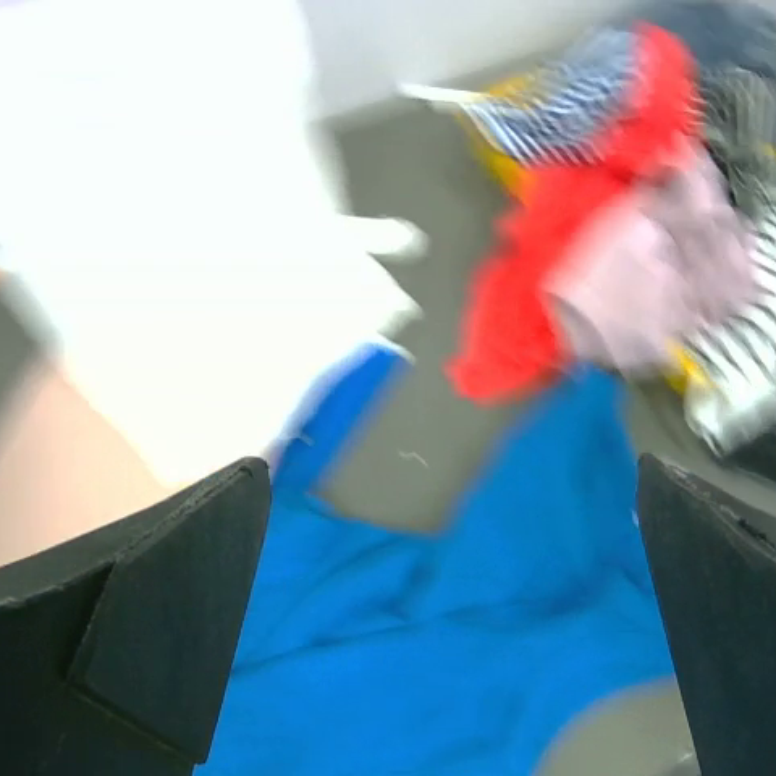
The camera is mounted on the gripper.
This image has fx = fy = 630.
lateral delta fingertips to the red garment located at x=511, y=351
Measure in cm. Round it. Answer in a sentence.
It comes to 6 cm to the right.

camera to the red garment distance pls
Measure in cm. Round it. Tell me briefly.
59 cm or so.

